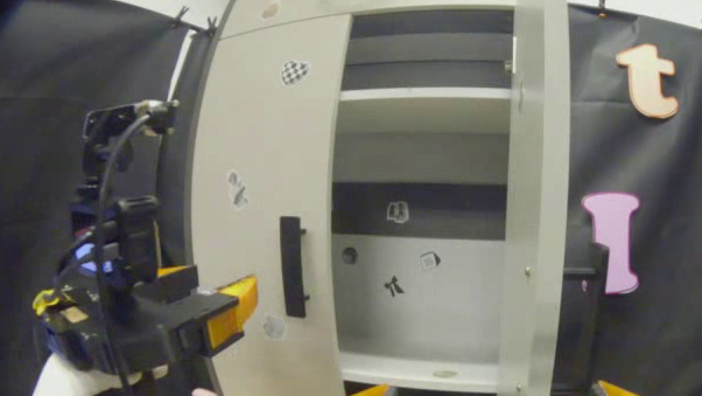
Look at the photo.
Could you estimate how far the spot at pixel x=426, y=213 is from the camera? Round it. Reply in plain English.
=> The depth of the spot at pixel x=426, y=213 is 80cm.
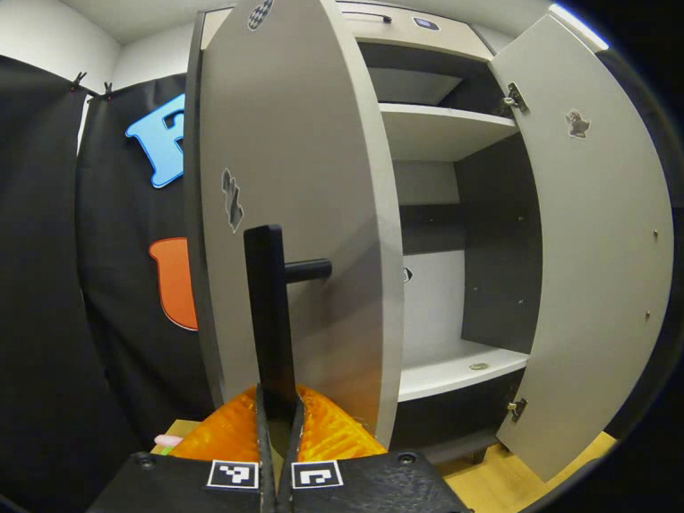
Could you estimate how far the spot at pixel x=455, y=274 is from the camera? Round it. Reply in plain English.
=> The depth of the spot at pixel x=455, y=274 is 63cm.
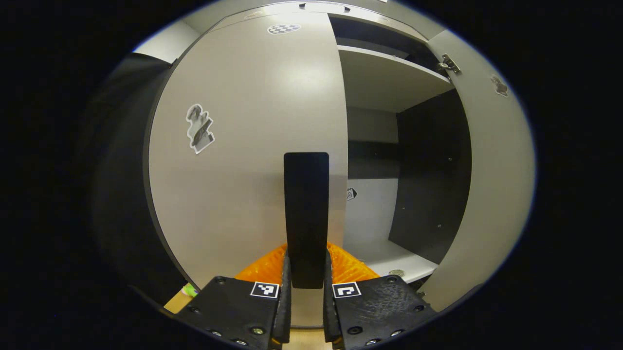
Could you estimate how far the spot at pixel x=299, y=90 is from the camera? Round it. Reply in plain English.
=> The depth of the spot at pixel x=299, y=90 is 14cm.
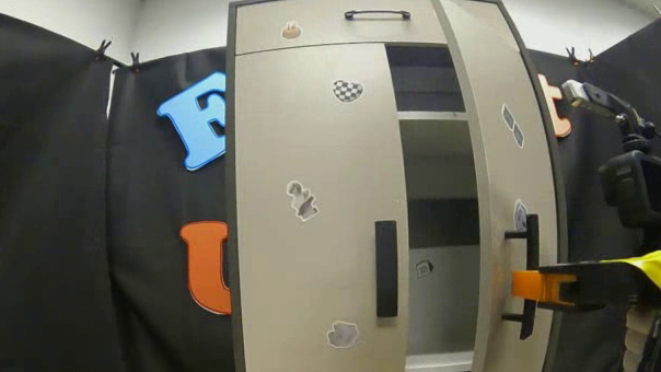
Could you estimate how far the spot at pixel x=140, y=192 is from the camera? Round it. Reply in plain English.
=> The depth of the spot at pixel x=140, y=192 is 102cm.
